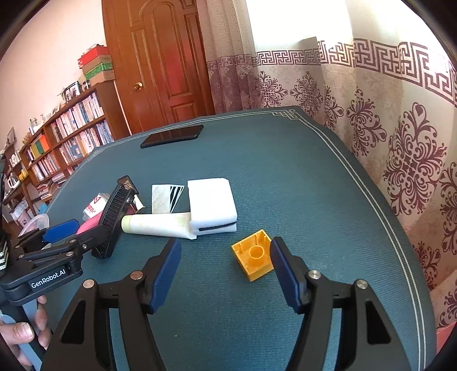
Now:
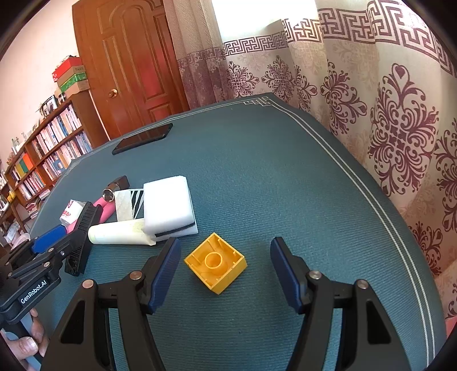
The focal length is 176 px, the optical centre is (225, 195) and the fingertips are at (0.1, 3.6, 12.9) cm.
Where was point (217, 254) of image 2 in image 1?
[260, 248]
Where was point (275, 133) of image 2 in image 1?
[303, 147]
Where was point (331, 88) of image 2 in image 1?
[357, 113]
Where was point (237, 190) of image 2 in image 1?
[271, 196]
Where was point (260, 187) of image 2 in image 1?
[291, 196]
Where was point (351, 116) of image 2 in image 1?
[372, 141]
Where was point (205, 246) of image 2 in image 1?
[251, 239]
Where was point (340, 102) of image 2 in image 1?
[364, 127]
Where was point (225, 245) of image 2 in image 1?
[268, 241]
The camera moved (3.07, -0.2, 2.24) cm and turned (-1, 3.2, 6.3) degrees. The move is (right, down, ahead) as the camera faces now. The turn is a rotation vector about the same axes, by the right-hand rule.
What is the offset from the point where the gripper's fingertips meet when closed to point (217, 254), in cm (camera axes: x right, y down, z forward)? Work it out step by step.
In image 1: (260, 248)
Lens distortion: small
Corrected for the turn = (260, 248) rotated by (1, -3.2, -6.3) degrees = (255, 241)
Shift in x = 255 - 217 = 38 px
Pixels from centre = 255 - 225 = 30 px
Depth = (focal length · move right - pixels from centre · move ahead) / shift = (176 · 3.07 - 30 · 2.24) / 38 = (540.32 - 67.2) / 38 = 473.12 / 38 = 12.5 cm
Right of the camera ≈ -0.6 cm
Down from the camera ≈ 4.4 cm
From the fingertips = (right, down, depth) - fingertips = (-0.6, 4.4, 12.5) - (0.1, 3.6, 12.9) = (-0.7, 0.8, -0.4) cm
Between the fingers? yes
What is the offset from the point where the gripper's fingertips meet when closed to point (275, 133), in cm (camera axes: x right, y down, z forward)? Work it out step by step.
In image 1: (303, 147)
Lens distortion: too large to triangulate
Depth ≈ 27.1 cm
Right of the camera ≈ 8.3 cm
Down from the camera ≈ -10.3 cm
From the fingertips = (right, down, depth) - fingertips = (8.3, -10.3, 27.1) - (0.1, 3.6, 12.9) = (8.2, -13.9, 14.2) cm
Between the fingers? no
